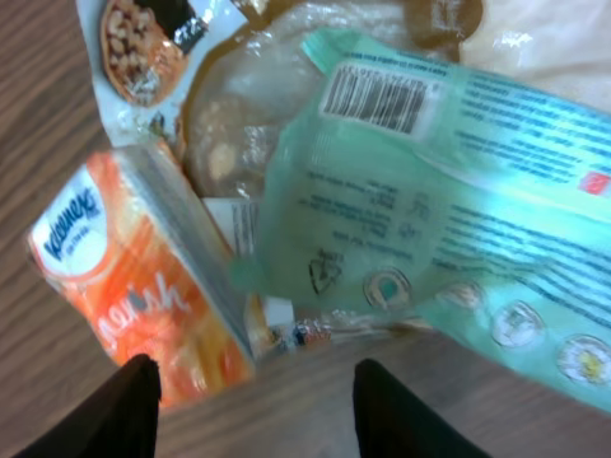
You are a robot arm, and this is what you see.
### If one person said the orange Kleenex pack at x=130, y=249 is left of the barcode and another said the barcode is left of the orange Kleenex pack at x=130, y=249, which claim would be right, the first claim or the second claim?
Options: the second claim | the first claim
the first claim

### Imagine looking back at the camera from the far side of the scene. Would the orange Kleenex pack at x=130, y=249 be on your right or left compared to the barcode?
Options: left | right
right

